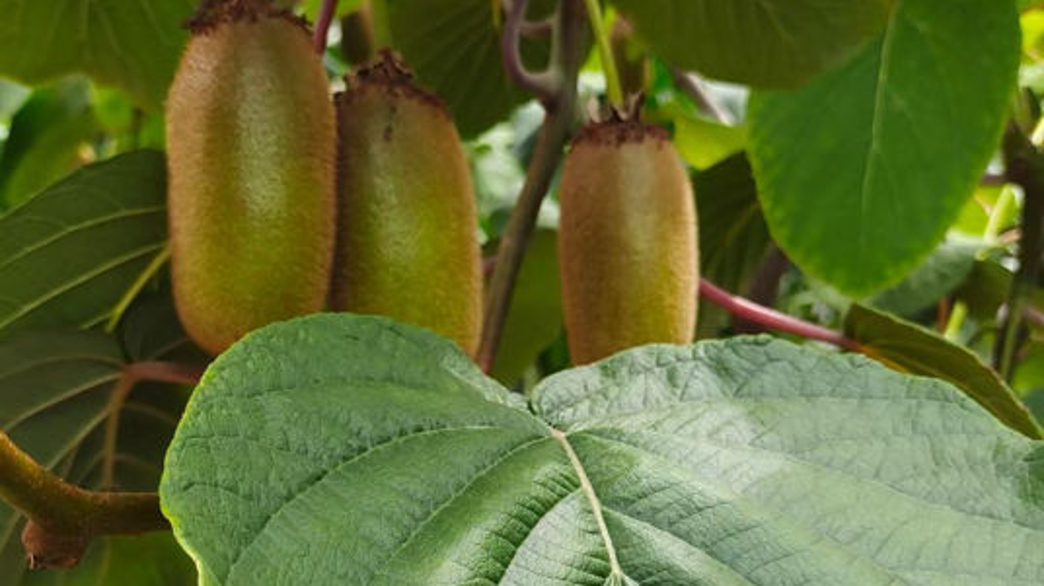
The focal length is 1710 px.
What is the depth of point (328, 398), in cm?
30.0
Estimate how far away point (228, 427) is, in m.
0.285
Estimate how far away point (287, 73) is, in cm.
34.1
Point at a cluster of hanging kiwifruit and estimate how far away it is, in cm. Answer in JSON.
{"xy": [390, 199], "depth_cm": 34.5}
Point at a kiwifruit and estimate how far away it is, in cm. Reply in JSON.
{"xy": [250, 170], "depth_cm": 33.5}
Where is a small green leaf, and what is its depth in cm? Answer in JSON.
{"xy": [893, 127], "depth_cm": 46.5}
